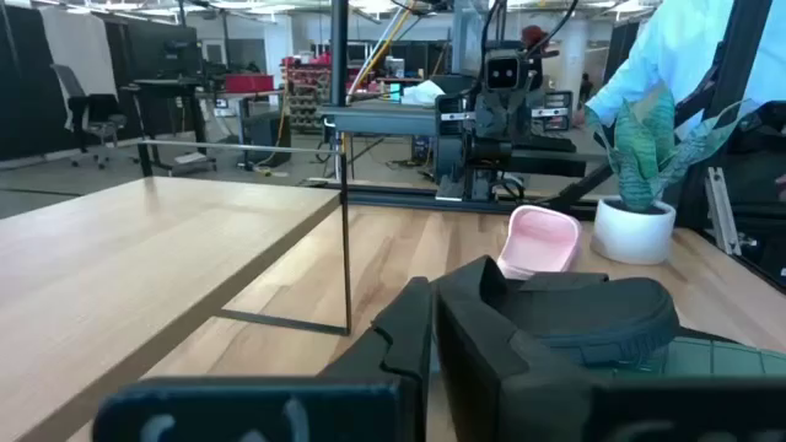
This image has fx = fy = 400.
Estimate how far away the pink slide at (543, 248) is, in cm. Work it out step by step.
Real size: about 7.7 cm
Opposite edges: (507, 237), (573, 257)
Size in pixels = sqrt((573 - 507)^2 + (257 - 237)^2) = 69 px
Distance from the camera = focal length * real size / size in pixels = 400 * 7.7 / 69 = 44.6 cm
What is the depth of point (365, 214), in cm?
69.4
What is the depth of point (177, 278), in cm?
20.4
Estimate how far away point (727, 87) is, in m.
0.599
